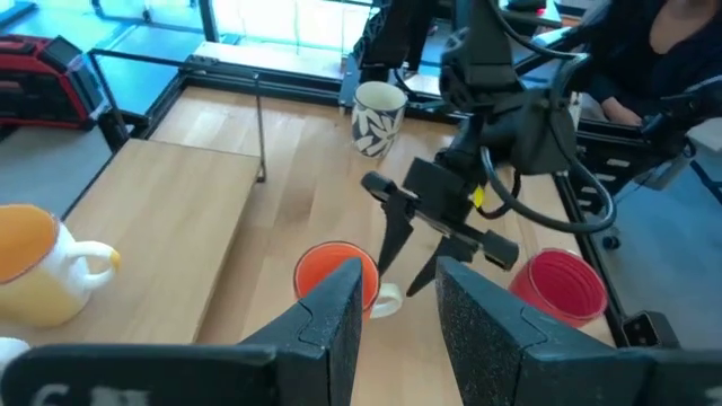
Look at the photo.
Q: fingertip offset to the red mug at (557,283) in gripper frame? (in millimetres)
Should be 223 millimetres right, 182 millimetres down and 286 millimetres forward.
